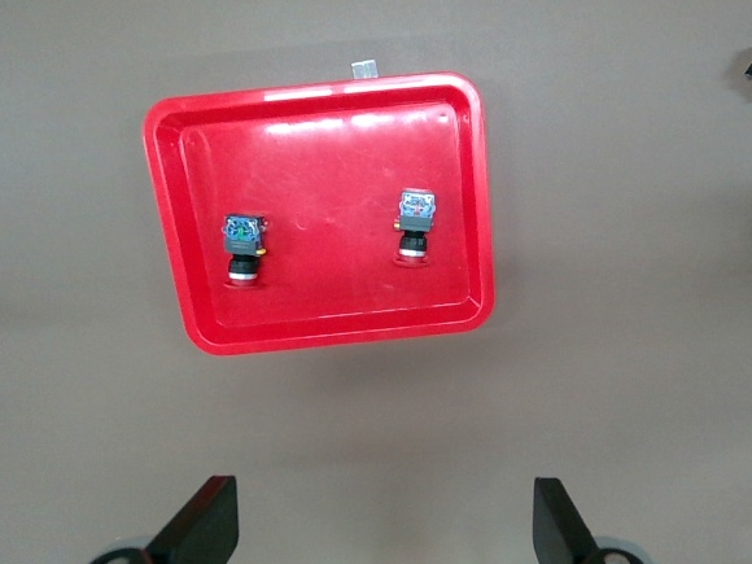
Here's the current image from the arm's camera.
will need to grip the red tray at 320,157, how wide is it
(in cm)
approx. 33.0 cm
